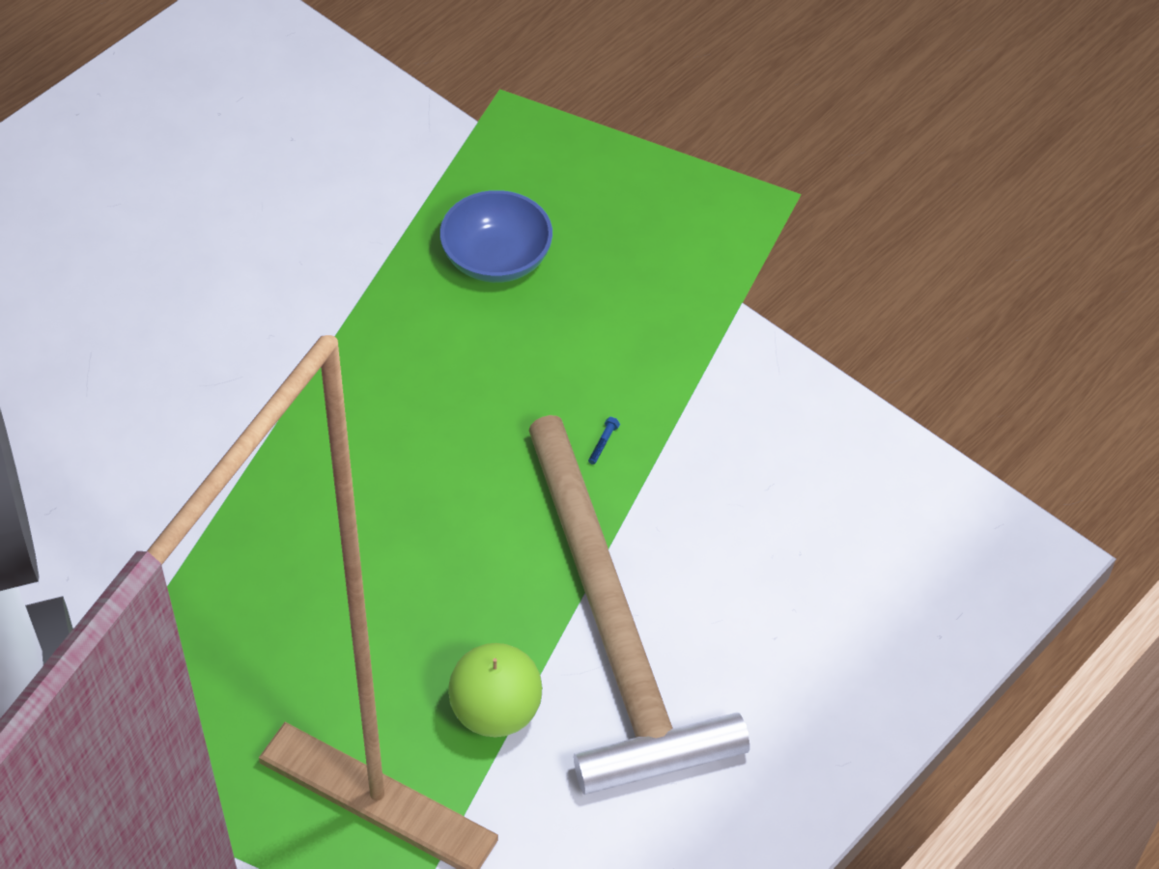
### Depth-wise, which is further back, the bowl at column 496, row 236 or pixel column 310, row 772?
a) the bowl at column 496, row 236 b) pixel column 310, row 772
a)

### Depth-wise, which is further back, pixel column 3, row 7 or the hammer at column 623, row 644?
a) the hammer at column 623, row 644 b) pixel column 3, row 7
b)

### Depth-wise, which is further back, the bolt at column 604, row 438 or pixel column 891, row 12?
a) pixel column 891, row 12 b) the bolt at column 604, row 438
a)

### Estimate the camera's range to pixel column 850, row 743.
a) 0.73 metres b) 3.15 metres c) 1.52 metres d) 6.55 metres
c)

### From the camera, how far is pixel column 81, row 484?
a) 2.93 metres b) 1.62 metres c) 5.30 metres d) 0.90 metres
b)

